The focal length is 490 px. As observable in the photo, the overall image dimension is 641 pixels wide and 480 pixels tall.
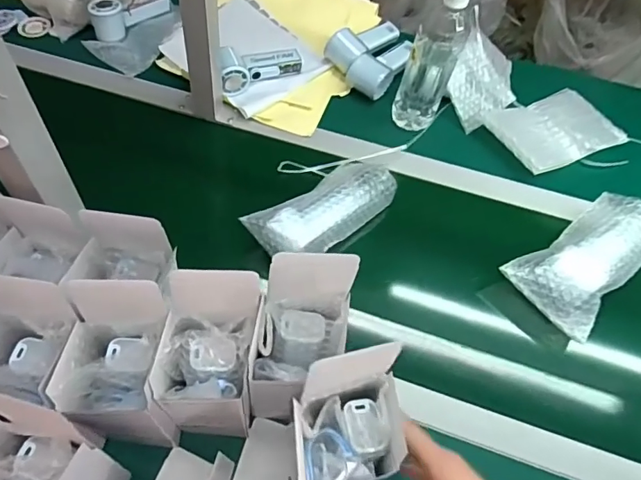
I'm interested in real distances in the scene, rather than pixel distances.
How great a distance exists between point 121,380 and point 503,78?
2.456ft

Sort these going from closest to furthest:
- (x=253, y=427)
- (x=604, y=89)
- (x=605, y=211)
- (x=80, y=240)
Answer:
(x=80, y=240) < (x=253, y=427) < (x=605, y=211) < (x=604, y=89)

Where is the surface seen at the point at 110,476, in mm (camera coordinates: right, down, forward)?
(-197, 221, 439)

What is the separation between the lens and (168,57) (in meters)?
0.802

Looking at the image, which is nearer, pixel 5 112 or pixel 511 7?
pixel 5 112

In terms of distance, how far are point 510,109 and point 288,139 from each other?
36.8 centimetres

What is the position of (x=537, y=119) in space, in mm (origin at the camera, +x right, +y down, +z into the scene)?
(336, -191, 818)

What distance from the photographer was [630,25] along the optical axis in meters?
1.654

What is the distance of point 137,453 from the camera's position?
0.506 m

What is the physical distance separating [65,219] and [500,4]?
4.804 ft

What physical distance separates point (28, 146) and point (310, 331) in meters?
0.269

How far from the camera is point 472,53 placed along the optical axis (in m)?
0.802

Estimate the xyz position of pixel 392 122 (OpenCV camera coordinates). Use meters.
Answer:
(0.112, -0.190, 0.802)

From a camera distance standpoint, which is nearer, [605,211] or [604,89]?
[605,211]

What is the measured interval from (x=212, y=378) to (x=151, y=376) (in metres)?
0.052

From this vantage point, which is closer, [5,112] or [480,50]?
[5,112]

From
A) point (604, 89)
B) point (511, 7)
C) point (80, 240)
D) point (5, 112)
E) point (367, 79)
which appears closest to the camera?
point (5, 112)

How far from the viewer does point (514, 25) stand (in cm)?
161.0

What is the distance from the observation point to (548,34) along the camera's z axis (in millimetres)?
1430

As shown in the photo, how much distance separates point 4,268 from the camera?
398 millimetres

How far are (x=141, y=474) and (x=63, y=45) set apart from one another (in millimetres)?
724

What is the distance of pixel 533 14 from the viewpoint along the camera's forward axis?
1674 millimetres

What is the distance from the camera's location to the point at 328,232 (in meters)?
0.624
